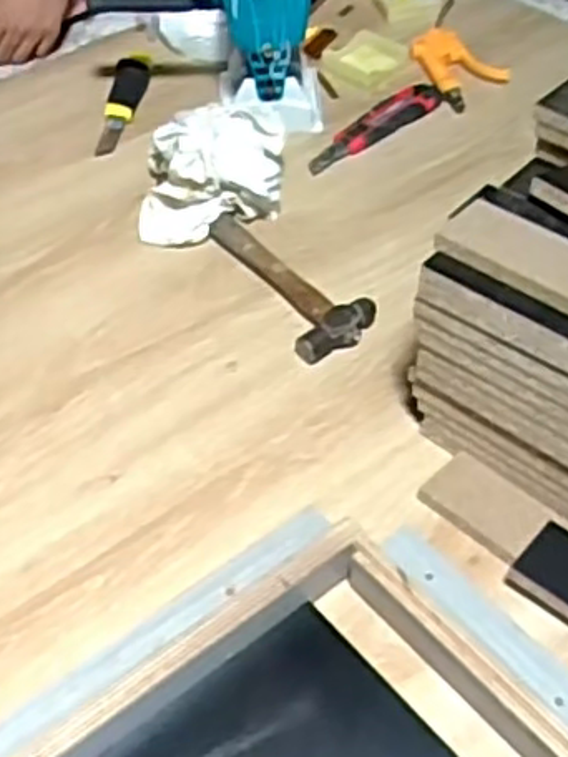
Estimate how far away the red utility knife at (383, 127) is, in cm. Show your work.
Edges: (308, 164), (438, 90)
Actual span parallel to the image plane ≈ 15.5 cm
Span in the image = √((438 − 308)² + (164 − 90)²) = 150 px
Focal length ≈ 970 px
Depth = focal length × actual span / span in the image = 970 × 15.5 / 150 = 100.2 cm
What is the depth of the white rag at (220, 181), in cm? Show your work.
Edges: (148, 170), (283, 170)
Actual span parallel to the image plane ≈ 12.6 cm
Span in the image = 283 − 148 = 135 px
Depth = focal length × actual span / span in the image = 970 × 12.6 / 135 = 90.5 cm
